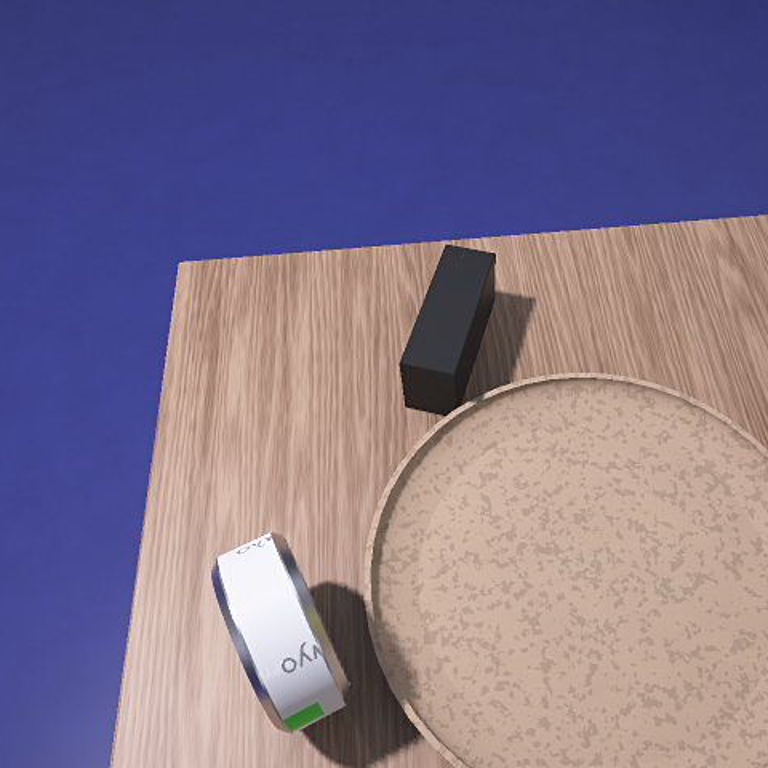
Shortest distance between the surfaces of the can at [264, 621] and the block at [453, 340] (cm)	12cm
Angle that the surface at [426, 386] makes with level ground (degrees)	90°
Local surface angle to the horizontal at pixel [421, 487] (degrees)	20°
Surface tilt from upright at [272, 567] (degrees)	75°
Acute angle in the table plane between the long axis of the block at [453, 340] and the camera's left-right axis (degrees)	72°
